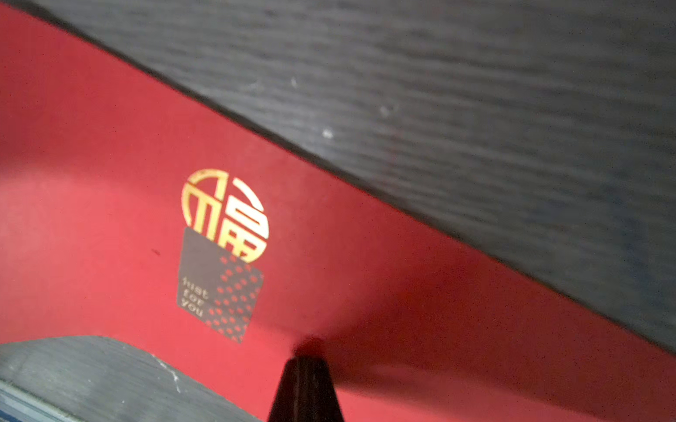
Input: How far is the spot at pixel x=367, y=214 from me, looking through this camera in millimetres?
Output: Around 63 mm.
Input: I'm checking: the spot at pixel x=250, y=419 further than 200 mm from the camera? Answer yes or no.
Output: no
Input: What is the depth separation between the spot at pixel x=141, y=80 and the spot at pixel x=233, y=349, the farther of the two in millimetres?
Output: 42 mm behind.
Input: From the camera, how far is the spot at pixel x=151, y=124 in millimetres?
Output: 61 mm, roughly.
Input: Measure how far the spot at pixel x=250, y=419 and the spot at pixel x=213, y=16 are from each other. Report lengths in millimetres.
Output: It's about 144 mm.
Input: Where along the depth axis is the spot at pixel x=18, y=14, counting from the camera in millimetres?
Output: 55 mm, roughly.
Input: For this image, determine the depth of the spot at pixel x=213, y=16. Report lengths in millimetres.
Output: I'd estimate 51 mm.
